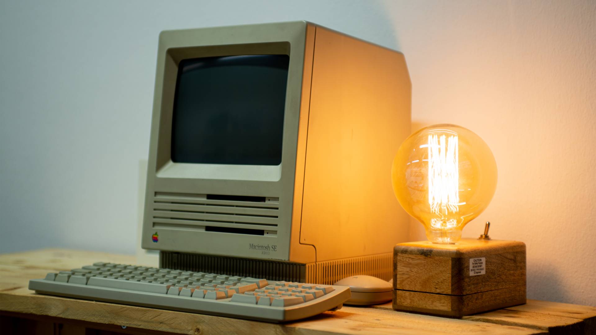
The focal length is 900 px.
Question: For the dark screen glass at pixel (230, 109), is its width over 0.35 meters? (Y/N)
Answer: N.

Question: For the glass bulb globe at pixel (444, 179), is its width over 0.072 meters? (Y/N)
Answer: Y.

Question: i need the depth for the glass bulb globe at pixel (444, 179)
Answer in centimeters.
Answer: Around 109.8 centimeters.

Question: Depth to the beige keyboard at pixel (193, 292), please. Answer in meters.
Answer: 1.031 meters or so.

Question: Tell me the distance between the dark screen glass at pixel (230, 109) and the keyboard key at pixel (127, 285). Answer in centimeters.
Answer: ~28.2 centimeters

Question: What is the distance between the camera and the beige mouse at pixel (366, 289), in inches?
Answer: 44.1 inches or so.

